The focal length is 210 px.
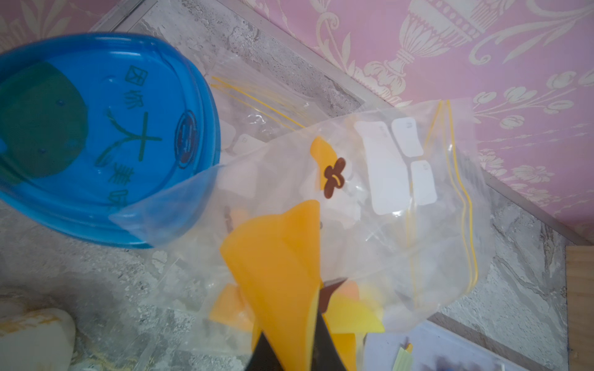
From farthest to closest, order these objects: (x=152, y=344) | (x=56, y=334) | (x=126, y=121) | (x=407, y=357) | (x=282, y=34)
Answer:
(x=282, y=34) → (x=407, y=357) → (x=152, y=344) → (x=56, y=334) → (x=126, y=121)

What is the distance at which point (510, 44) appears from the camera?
210 mm

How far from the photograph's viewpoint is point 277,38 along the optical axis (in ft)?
0.880

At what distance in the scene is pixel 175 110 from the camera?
4.12 inches

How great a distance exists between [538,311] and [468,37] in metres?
0.366

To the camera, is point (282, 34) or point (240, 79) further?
point (282, 34)

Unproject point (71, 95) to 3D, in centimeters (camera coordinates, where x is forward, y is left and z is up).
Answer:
(9.4, 10.1, 3.7)

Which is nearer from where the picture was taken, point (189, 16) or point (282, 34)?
point (189, 16)

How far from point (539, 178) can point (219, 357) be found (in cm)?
49.6

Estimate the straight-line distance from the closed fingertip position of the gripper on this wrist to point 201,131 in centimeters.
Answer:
9.0

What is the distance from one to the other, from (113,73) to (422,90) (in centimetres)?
32.8

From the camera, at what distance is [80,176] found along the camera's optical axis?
89mm

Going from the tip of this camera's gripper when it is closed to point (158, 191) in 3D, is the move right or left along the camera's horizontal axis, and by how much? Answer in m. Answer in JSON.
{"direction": "left", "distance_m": 0.062}

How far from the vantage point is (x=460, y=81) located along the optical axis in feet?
0.842

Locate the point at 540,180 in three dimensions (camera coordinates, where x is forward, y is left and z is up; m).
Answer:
(0.330, -0.391, 0.003)

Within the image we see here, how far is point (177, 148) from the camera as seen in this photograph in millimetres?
102

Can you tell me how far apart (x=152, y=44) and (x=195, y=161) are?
54 millimetres

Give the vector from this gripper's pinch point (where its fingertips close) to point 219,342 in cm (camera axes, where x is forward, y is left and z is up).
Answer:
(8.0, 6.3, -7.5)

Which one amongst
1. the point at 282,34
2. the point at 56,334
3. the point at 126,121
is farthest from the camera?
the point at 282,34

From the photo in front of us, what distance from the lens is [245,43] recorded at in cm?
24.7

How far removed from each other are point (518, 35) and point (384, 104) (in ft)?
0.455

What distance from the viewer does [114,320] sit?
158mm

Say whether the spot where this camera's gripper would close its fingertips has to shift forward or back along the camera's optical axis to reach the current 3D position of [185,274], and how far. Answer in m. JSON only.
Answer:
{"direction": "forward", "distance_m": 0.083}

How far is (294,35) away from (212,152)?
256 millimetres

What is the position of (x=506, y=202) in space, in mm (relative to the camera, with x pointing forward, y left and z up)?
(329, -336, -31)

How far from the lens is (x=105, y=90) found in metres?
0.099

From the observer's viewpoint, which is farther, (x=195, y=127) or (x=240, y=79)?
(x=240, y=79)
